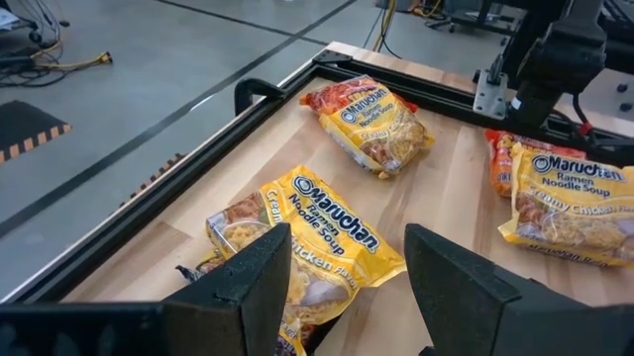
Operator: How far ahead of the fingertips is the orange Maruchan noodle packet at (369, 120), measured along the gripper's pointing direction (centimeters)?
Robot: 32.9 cm
Operator: Is the yellow Maruchan noodle packet at (571, 222) located on the left relative to the gripper in this image? Return a boolean.
Robot: false
Operator: Approach-axis distance from fingertips to the yellow Maruchan noodle packet at (571, 222), please. In centimeters, please.
Robot: 20.3 cm
Operator: Does the ray from the fingers go within 4 cm of the orange Maruchan noodle packet at (369, 120)? Return a boolean.
Robot: false
